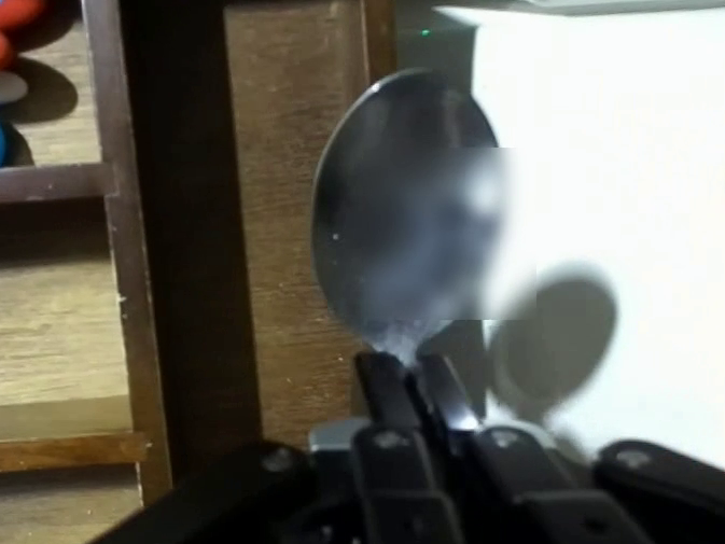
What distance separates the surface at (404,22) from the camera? I'd estimate 263 millimetres.
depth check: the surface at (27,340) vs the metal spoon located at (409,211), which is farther I think the surface at (27,340).
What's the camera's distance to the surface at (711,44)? Approximately 271 millimetres.
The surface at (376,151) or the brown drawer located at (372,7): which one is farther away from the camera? That's the brown drawer located at (372,7).
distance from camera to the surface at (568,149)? Looks like 267 millimetres.
